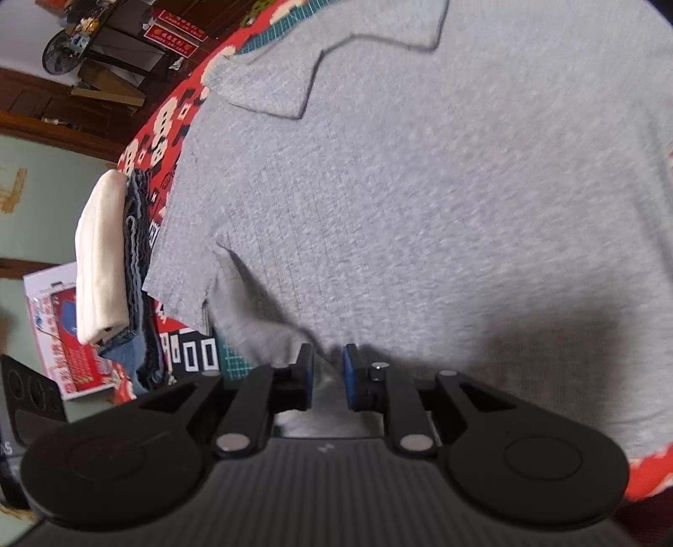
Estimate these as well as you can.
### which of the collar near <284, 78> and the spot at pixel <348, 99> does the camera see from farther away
The collar near <284, 78>

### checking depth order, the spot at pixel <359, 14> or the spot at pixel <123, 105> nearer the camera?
The spot at pixel <359, 14>

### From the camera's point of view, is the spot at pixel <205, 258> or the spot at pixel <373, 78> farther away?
The spot at pixel <205, 258>

